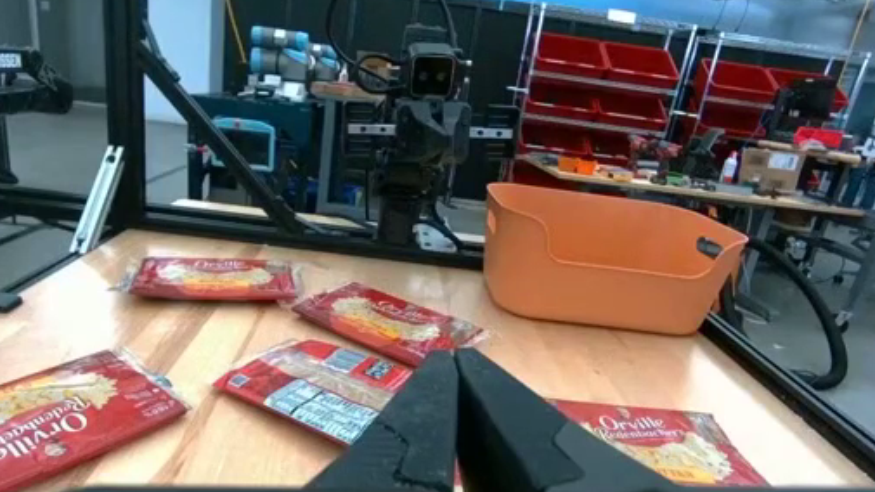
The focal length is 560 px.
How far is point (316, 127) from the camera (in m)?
2.767
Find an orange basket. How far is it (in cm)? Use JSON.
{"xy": [570, 238], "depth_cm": 72.7}
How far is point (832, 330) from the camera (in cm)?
264.9
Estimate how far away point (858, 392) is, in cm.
244.8
